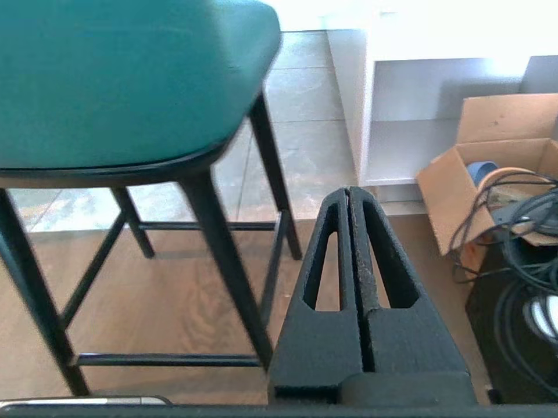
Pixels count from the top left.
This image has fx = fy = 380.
- Could you estimate how far the cardboard box @ (496, 168) is from the camera in m?
- 0.881 metres
- What depth would a depth sensor at the camera report for the point at (219, 399) in m?
- 0.735 metres
- how far is the point at (465, 30) from the cardboard box @ (496, 168) in real life
Give it in m.
- 0.338 metres
- For this image, determine the depth of the point at (321, 67). Give it in m.
- 1.969 metres
- The point at (465, 30) farther than the point at (88, 152) by in m?
- 0.450 metres
- Depth of the point at (70, 285) from the viewer in m?
- 0.992 metres
